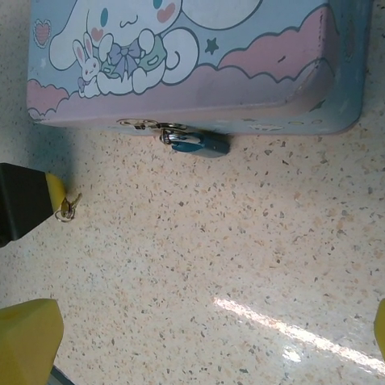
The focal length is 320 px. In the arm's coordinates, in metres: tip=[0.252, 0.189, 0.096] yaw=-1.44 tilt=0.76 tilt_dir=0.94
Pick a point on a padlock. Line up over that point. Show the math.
Padlock: at (195, 145)
Spot straight below the gripper: (312, 267)
Gap right in the image ~ -0.053 m
Gap up in the image ~ 0.065 m
Image right, in the arm's axes = (cos(yaw), sin(yaw)) = (cos(-1.44), sin(-1.44)) = (0.130, -0.991)
Image up, in the arm's axes = (-sin(yaw), cos(yaw)) = (0.991, 0.130)
Move = gap right * image right + gap up * image up = -0.053 * (0.130, -0.991) + 0.065 * (0.991, 0.130) = (0.058, 0.061) m
Target = tip + move = (0.252, 0.189) + (0.058, 0.061) = (0.310, 0.250) m
Length of the move = sqrt(0.058**2 + 0.061**2) = 0.084 m
Lined up already (within 0.02 m)? 0.084 >= 0.02, so no
